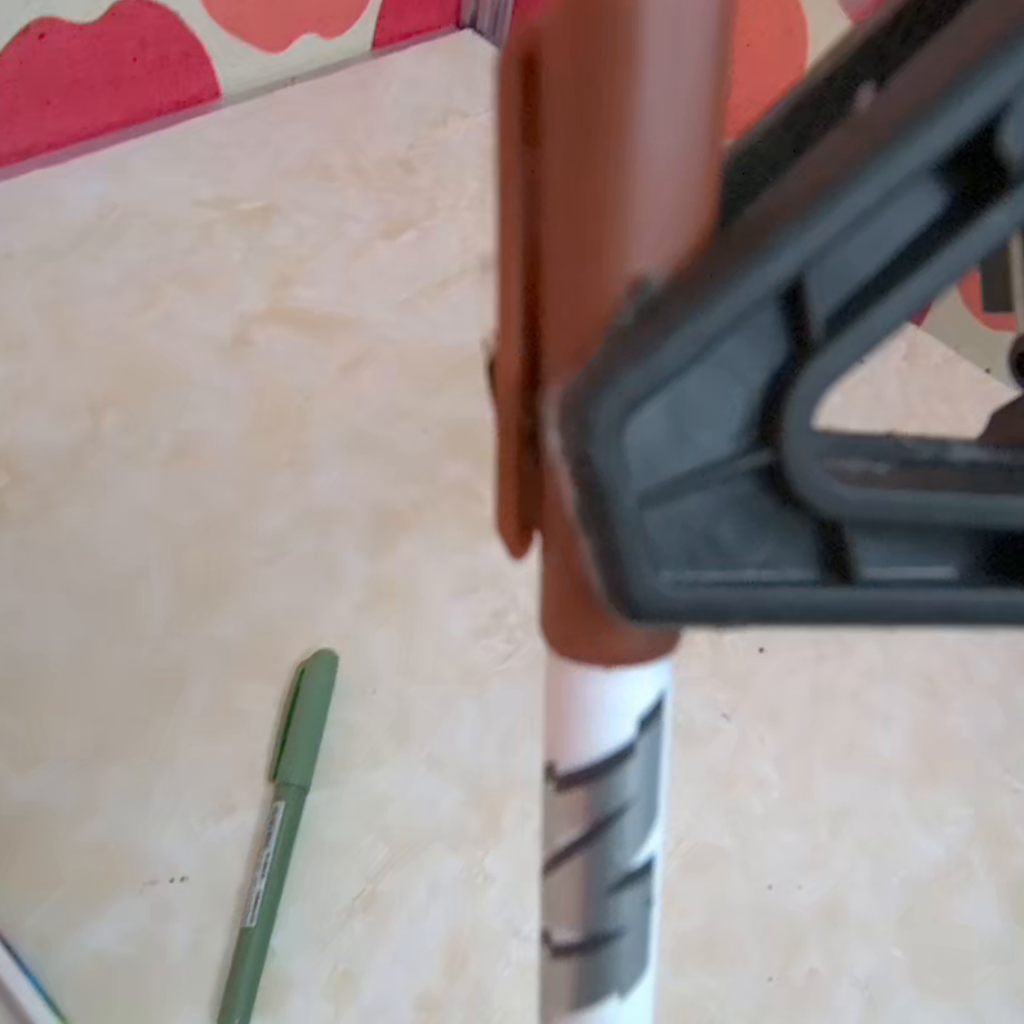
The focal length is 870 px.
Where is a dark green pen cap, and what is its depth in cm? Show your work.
Pixel: (314, 685)
Endpoints: (289, 784), (320, 650)
Size in pixels = sqrt((320 - 289)^2 + (784 - 650)^2) = 138 px
True size ≈ 5.4 cm
Distance from the camera = focal length * true size / size in pixels = 870 * 5.4 / 138 = 34.0 cm
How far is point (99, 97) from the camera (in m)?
0.549
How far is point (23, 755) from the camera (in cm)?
32.0
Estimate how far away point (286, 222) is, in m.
0.528
